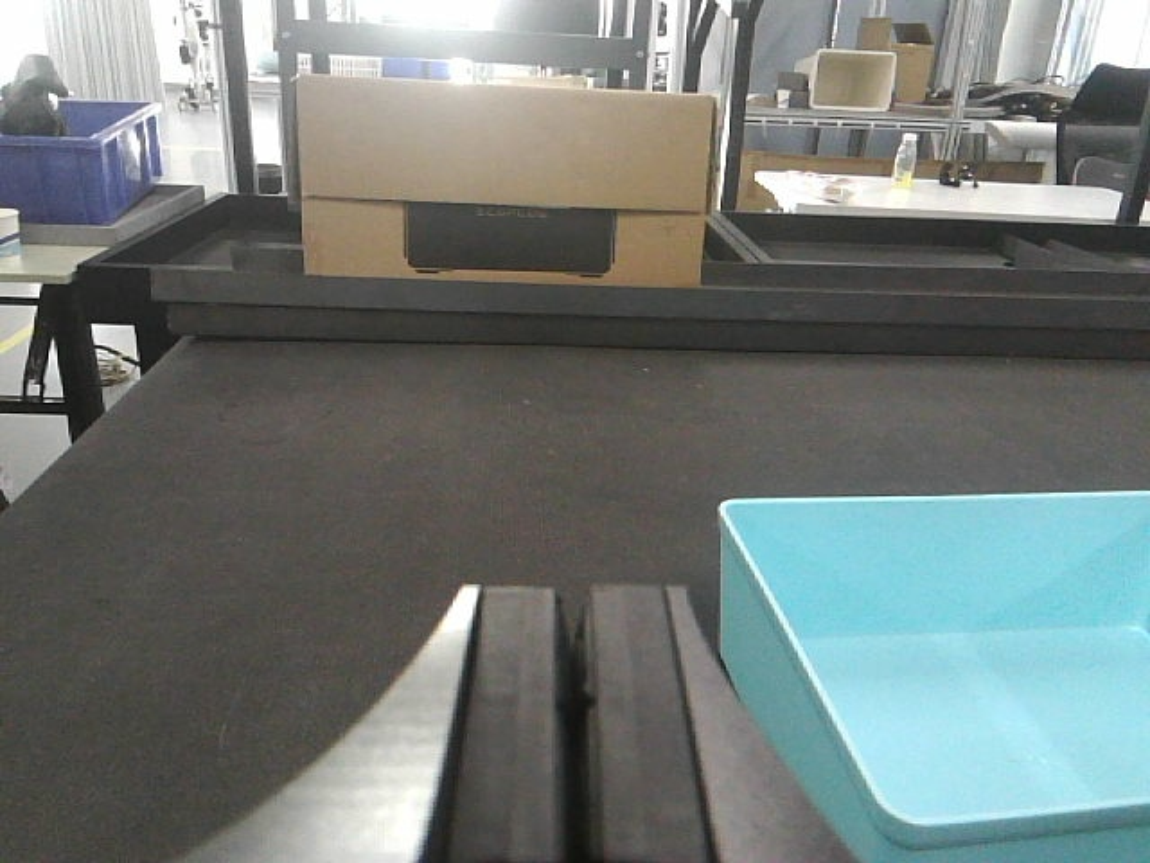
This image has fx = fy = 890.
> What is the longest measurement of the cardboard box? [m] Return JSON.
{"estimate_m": 0.463}
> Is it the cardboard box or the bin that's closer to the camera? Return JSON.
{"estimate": "bin"}
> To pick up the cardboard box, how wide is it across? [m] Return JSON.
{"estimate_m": 0.211}
